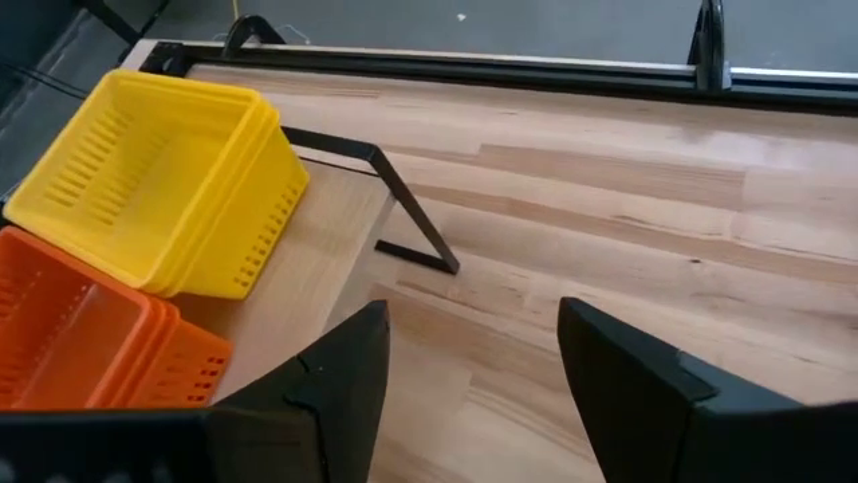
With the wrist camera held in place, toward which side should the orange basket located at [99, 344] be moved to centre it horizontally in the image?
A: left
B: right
B
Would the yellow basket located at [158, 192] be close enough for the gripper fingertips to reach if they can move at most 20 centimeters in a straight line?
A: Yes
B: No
B
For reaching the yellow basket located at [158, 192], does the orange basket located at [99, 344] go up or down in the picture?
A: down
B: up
B
